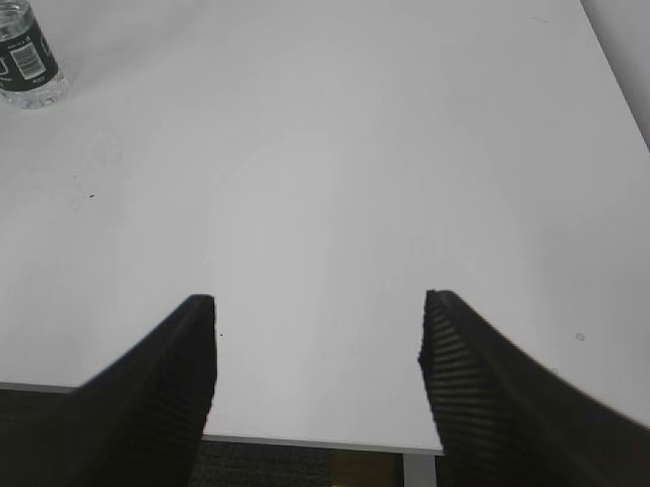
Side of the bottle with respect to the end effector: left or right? left
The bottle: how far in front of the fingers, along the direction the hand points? around 33.9 cm
